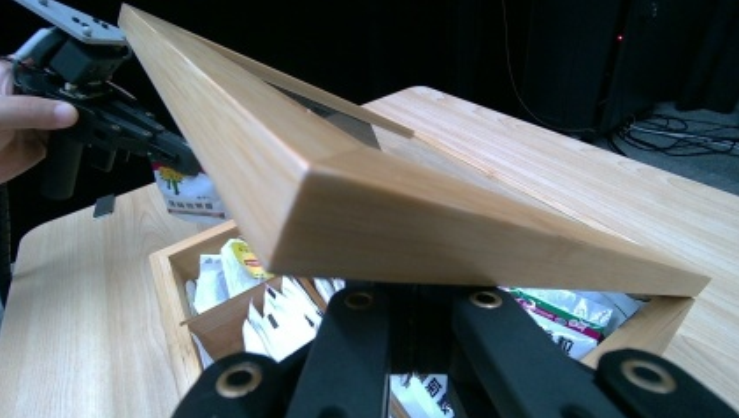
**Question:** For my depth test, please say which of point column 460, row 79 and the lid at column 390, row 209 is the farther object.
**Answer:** point column 460, row 79

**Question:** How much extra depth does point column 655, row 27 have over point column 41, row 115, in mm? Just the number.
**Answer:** 1301

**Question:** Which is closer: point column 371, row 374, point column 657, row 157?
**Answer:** point column 371, row 374

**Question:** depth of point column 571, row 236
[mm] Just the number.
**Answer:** 82

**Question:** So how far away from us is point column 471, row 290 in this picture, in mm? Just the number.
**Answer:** 75

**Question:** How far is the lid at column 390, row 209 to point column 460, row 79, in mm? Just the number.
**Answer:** 1501

